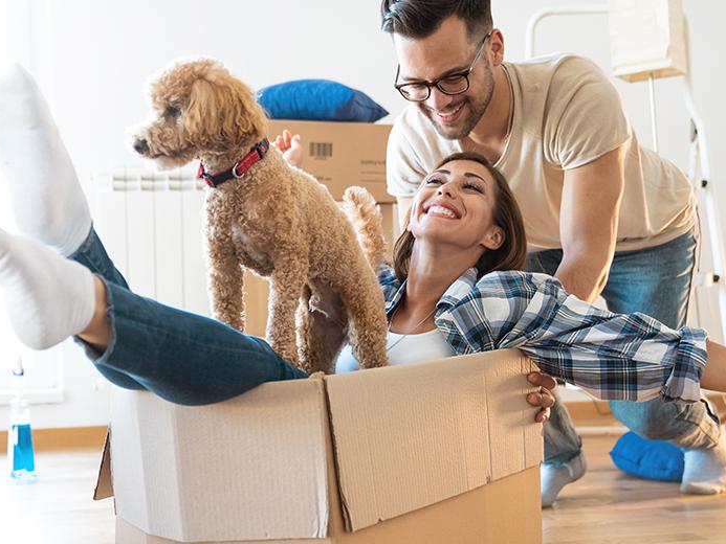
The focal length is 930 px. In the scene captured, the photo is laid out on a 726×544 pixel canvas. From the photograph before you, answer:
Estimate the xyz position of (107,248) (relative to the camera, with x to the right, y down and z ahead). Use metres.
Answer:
(-0.85, -0.08, 3.06)

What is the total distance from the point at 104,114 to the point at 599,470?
1968 millimetres

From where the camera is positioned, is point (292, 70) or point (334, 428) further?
point (292, 70)

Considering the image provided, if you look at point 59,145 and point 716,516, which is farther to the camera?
point 716,516

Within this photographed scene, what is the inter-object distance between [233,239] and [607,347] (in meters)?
0.57

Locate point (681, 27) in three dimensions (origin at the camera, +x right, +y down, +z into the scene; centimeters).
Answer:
(90, -69, 265)

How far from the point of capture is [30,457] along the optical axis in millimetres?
2658

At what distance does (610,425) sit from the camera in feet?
11.0

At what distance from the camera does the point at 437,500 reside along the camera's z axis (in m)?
1.22

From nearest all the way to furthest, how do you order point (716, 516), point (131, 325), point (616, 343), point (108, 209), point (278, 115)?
point (131, 325)
point (616, 343)
point (716, 516)
point (278, 115)
point (108, 209)

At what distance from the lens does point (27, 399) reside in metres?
3.11

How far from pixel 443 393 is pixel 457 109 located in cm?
71

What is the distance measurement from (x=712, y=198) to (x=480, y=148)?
43.7 inches

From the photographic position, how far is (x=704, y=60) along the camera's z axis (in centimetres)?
348

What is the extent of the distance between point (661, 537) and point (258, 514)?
3.66 ft

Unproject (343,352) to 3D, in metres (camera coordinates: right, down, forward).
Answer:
(-0.04, 0.14, 1.66)

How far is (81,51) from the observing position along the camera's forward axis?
312 centimetres

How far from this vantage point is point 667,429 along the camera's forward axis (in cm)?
220

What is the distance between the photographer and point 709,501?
88.2 inches

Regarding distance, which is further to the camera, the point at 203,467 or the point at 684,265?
the point at 684,265

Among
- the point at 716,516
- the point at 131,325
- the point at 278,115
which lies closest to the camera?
the point at 131,325

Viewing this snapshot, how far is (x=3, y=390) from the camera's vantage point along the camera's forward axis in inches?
124

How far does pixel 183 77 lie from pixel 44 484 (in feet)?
5.64
